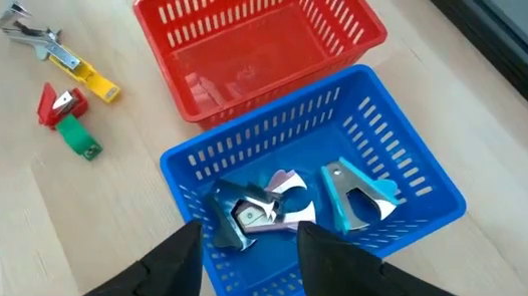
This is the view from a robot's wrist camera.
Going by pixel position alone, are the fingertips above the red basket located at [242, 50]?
no
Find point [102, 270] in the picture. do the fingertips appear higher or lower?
higher
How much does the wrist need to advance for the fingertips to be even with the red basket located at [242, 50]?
216 mm
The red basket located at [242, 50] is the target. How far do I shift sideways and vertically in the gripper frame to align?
right by 8 mm / up by 62 mm
